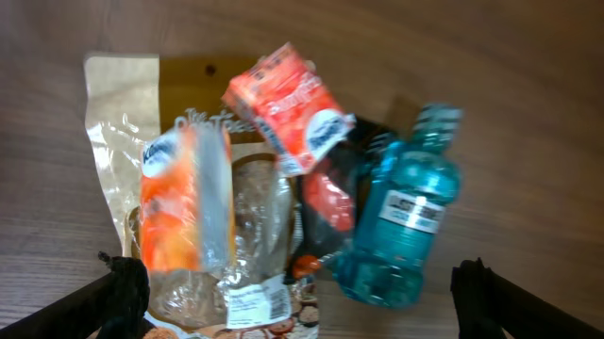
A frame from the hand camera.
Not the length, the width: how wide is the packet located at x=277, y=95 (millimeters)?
71mm
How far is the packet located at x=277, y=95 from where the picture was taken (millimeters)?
189mm
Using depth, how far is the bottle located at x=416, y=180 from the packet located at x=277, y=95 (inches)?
5in
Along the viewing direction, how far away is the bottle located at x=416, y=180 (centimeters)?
24cm
